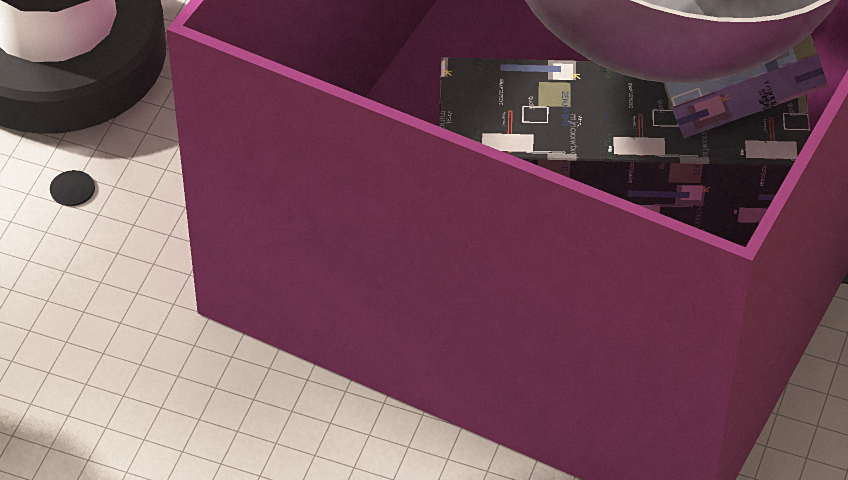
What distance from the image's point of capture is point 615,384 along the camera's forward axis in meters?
1.209

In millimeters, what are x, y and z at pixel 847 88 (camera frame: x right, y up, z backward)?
(196, 70, -1158)

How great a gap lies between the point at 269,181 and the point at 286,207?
0.017 meters

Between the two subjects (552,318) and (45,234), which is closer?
(552,318)

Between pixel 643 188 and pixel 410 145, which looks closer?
pixel 410 145

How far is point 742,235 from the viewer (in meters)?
1.372

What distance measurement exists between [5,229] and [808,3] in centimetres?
45.8

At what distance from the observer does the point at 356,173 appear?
1.189m

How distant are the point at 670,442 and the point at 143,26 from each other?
421 millimetres

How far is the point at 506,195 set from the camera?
1144 millimetres

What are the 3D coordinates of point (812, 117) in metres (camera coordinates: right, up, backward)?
(0.224, 0.071, -1.439)

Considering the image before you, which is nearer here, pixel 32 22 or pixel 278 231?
pixel 278 231

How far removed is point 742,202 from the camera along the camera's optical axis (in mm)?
1350

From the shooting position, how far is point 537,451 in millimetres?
1285

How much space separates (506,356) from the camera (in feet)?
4.058

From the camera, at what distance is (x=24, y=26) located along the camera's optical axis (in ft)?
4.595

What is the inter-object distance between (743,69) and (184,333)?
333 mm
